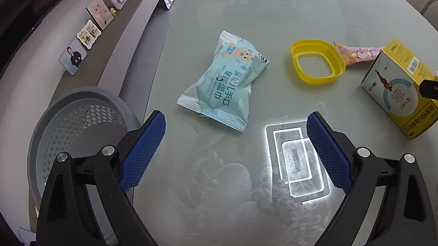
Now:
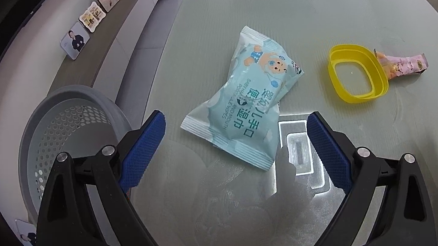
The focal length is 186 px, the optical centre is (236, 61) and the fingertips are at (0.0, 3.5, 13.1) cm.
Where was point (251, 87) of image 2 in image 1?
[226, 70]
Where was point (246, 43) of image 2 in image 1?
[223, 42]
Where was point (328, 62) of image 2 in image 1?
[292, 54]
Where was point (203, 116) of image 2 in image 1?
[193, 94]
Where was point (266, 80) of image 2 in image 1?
[237, 65]
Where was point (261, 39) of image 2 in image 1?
[236, 39]
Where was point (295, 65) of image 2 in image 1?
[261, 56]
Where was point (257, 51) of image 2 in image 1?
[231, 47]
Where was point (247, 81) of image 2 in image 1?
[223, 66]
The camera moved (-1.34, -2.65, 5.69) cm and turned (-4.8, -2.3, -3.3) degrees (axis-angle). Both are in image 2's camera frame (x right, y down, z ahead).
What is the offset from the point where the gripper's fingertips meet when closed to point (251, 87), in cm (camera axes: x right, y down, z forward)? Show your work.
In image 1: (226, 70)
Lens distortion: small
Without the rotation = (226, 70) rotated by (4.8, 2.3, 3.3) degrees = (233, 54)
Parallax in y = 54 - 87 = -33 px
Pixels from centre = 54 - 61 = -7 px
Depth = (focal length * move down - pixels from centre * move ahead) / parallax = (186 * (-2.65) - (-7) * 5.69) / (-33) = (-492.9 - (-39.83)) / (-33) = -453.07 / (-33) = 13.7 cm
Right of the camera = (x - centre x) * depth / focal length = (251 - 236) * 13.7 / 186 = 1.1 cm
Down from the camera = (y - centre y) * depth / focal length = (87 - 61) * 13.7 / 186 = 1.9 cm
Offset = (right, down, depth) - fingertips = (1.1, 1.9, 13.7) - (0.0, 3.5, 13.1) = (1.1, -1.6, 0.6) cm
If I closed now, would that point be between the fingertips? maybe
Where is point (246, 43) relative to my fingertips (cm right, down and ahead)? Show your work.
In image 1: (223, 42)
Lens distortion: small
Without the rotation = (223, 42) rotated by (4.8, 2.3, 3.3) degrees = (232, 26)
Parallax in y = 26 - 43 = -17 px
Pixels from centre = 26 - 61 = -35 px
Depth = (focal length * move down - pixels from centre * move ahead) / parallax = (186 * (-2.65) - (-35) * 5.69) / (-17) = (-492.9 - (-199.15)) / (-17) = -293.75 / (-17) = 17.3 cm
Right of the camera = (x - centre x) * depth / focal length = (246 - 236) * 17.3 / 186 = 0.9 cm
Down from the camera = (y - centre y) * depth / focal length = (43 - 61) * 17.3 / 186 = -1.7 cm
Offset = (right, down, depth) - fingertips = (0.9, -1.7, 17.3) - (0.0, 3.5, 13.1) = (0.9, -5.2, 4.2) cm
If I closed now, would that point be between the fingertips? no
